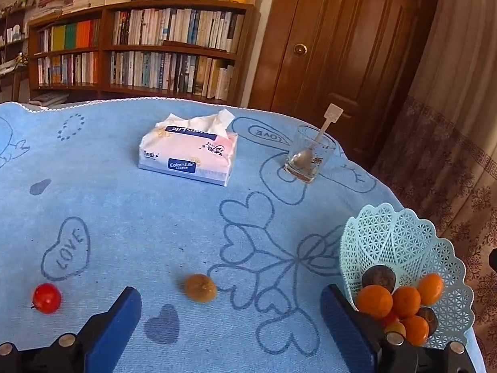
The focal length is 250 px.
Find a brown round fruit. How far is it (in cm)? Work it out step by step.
Pixel: (200, 287)
Edges: (188, 277), (211, 299)
Span in pixels = sqrt((211 - 188)^2 + (299 - 277)^2) = 32 px
Physical span ≈ 2.8 cm
Depth = focal length * physical span / span in pixels = 250 * 2.8 / 32 = 21.9 cm
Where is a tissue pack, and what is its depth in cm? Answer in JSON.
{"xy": [196, 148], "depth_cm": 30.7}
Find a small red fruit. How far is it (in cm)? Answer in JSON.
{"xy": [46, 296], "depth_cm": 15.8}
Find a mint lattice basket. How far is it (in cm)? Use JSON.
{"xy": [403, 242], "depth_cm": 28.4}
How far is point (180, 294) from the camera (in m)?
0.214
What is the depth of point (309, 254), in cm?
28.0
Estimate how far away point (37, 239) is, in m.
0.209
